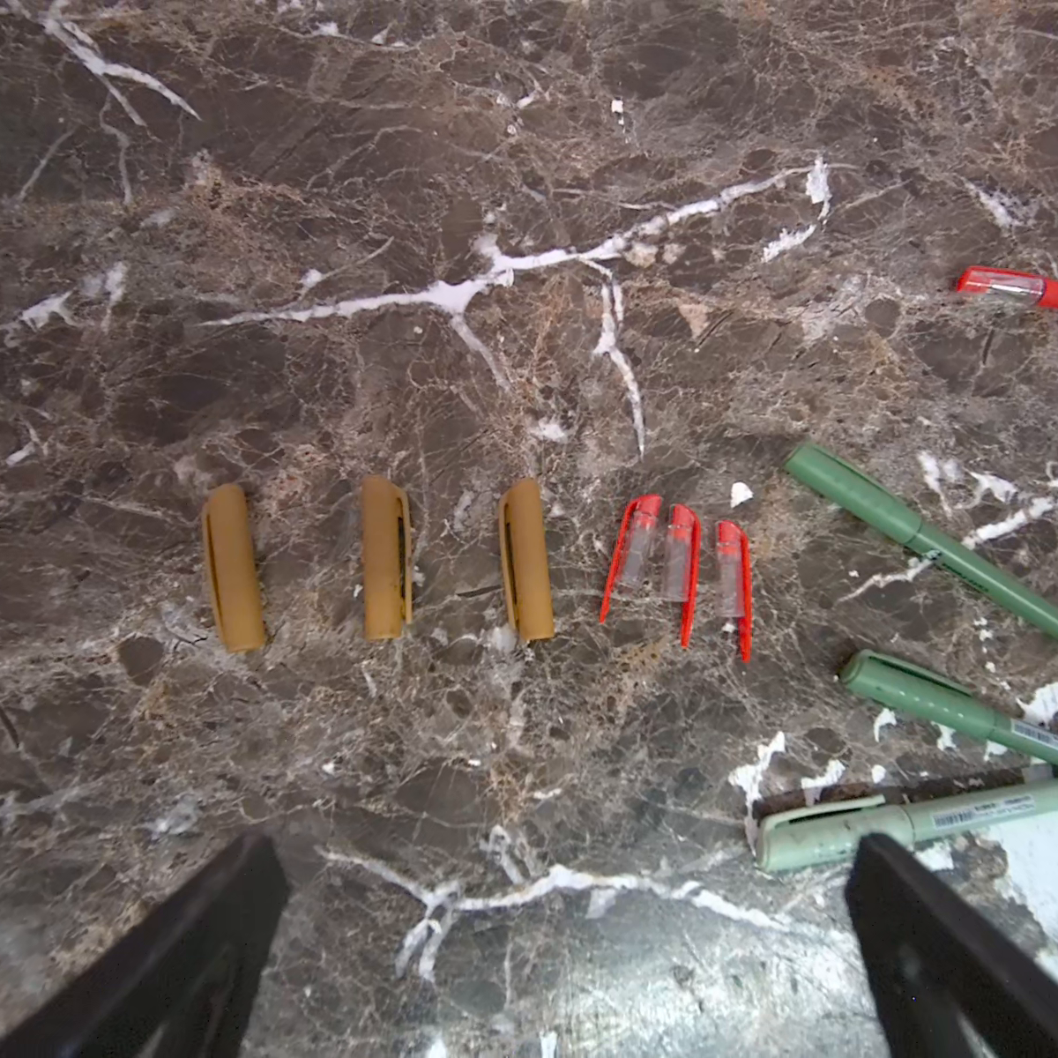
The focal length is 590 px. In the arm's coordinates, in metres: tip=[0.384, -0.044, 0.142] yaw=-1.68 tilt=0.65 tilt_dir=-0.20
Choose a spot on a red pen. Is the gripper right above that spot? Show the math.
Red pen: at (1024, 288)
Where the gripper would land: (527, 741)
Error right in the image ≈ 0.218 m
Error up in the image ≈ 0.177 m
Image right, in the arm's axes = (cos(yaw), sin(yaw)) = (cos(-1.68), sin(-1.68)) = (-0.109, -0.994)
Image up, in the arm's axes = (-sin(yaw), cos(yaw)) = (0.994, -0.109)
Move = error right × image right + error up × image up = 0.218 × (-0.109, -0.994) + 0.177 × (0.994, -0.109) = (0.152, -0.236) m
Target = tip + move = (0.384, -0.044) + (0.152, -0.236) = (0.536, -0.280) m
Length of the move = √(0.152² + (-0.236)²) = 0.281 m
Lined up (within 0.02 m)? 0.281 ≥ 0.02, so no
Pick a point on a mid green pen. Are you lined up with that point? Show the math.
Mid green pen: at (819, 468)
Where the gripper would land: (527, 741)
Error right in the image ≈ 0.117 m
Error up in the image ≈ 0.098 m
Image right, in the arm's axes = (cos(yaw), sin(yaw)) = (cos(-1.68), sin(-1.68)) = (-0.109, -0.994)
Image up, in the arm's axes = (-sin(yaw), cos(yaw)) = (0.994, -0.109)
Move = error right × image right + error up × image up = 0.117 × (-0.109, -0.994) + 0.098 × (0.994, -0.109) = (0.085, -0.127) m
Target = tip + move = (0.384, -0.044) + (0.085, -0.127) = (0.469, -0.171) m
Length of the move = √(0.085² + (-0.127)²) = 0.153 m
Lined up (within 0.02 m)? 0.153 ≥ 0.02, so no
